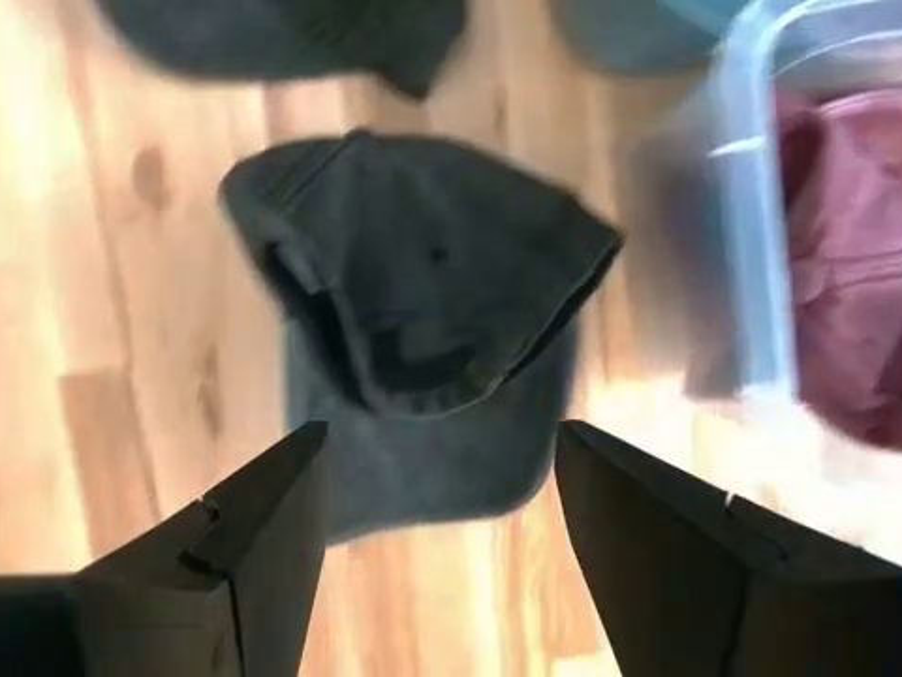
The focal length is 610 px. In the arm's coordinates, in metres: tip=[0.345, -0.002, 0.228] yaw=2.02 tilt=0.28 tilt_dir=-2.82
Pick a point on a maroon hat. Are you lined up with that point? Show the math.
Maroon hat: pixel (887, 245)
Where the gripper would land: (400, 338)
Error right in the image ≈ 0.191 m
Error up in the image ≈ 0.047 m
Image right, in the arm's axes = (cos(yaw), sin(yaw)) = (cos(2.02), sin(2.02)) = (-0.434, 0.901)
Image up, in the arm's axes = (-sin(yaw), cos(yaw)) = (-0.901, -0.434)
Move = error right * image right + error up * image up = 0.191 * (-0.434, 0.901) + 0.047 * (-0.901, -0.434) = (-0.125, 0.152) m
New position = tip + move = (0.345, -0.002) + (-0.125, 0.152) = (0.220, 0.150) m
Distance to move = sqrt((-0.125)^2 + 0.152^2) = 0.197 m
Lined up (within 0.02 m)? 0.197 >= 0.02, so no
